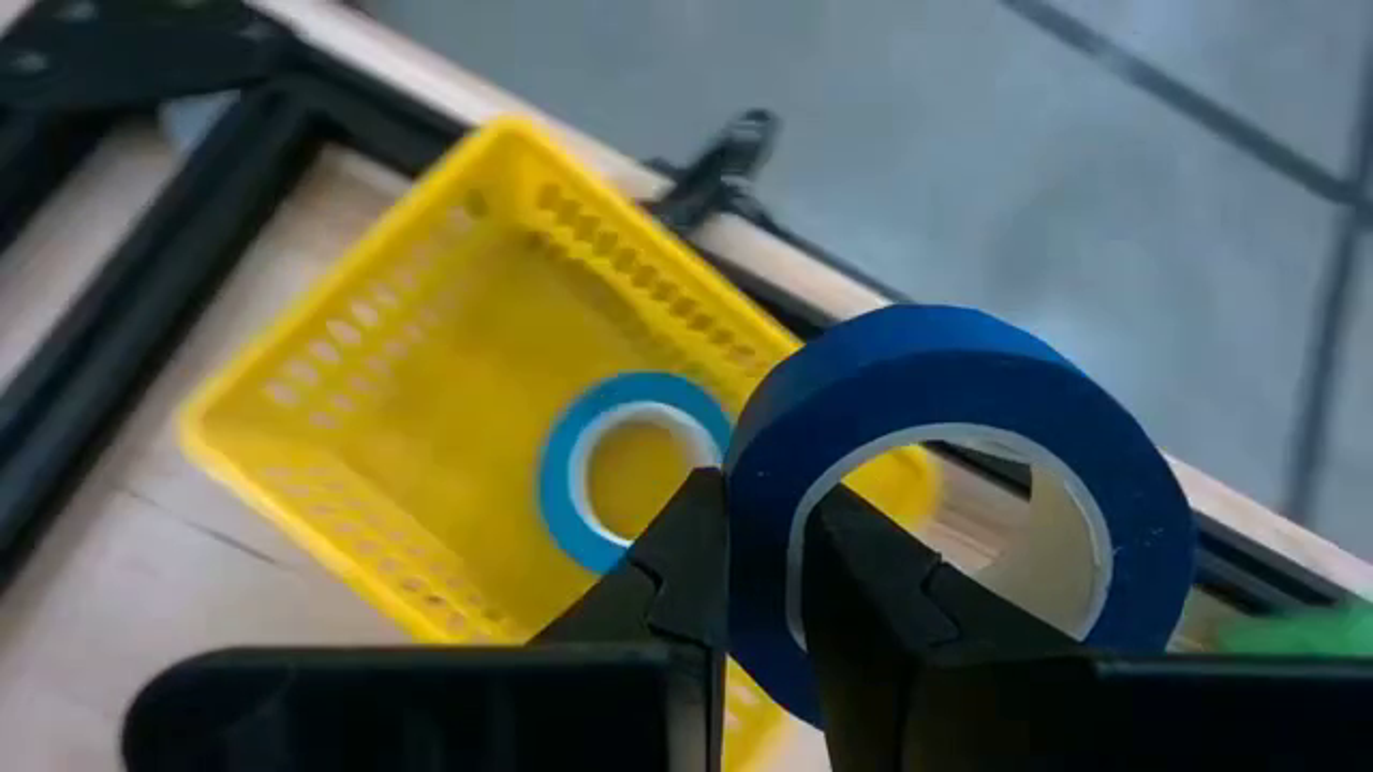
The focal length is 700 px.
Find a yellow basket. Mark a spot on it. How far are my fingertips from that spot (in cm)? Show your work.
Where the fingertips would meet: pixel (756, 513), depth ≈ 11.0 cm
Yellow basket: pixel (389, 459), depth ≈ 20.9 cm
Forward = object depth - fingertip depth = 20.9 - 11.0 = 9.9 cm
Right of the fingertips ≈ -10.1 cm
Down from the fingertips ≈ 0.1 cm
Distance = √(forward² + right² + down²) = √(9.9² + (-10.1)² + 0.1²) = 14.1 cm
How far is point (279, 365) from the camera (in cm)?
16.4
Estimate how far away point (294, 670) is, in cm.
3.5
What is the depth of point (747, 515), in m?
0.090
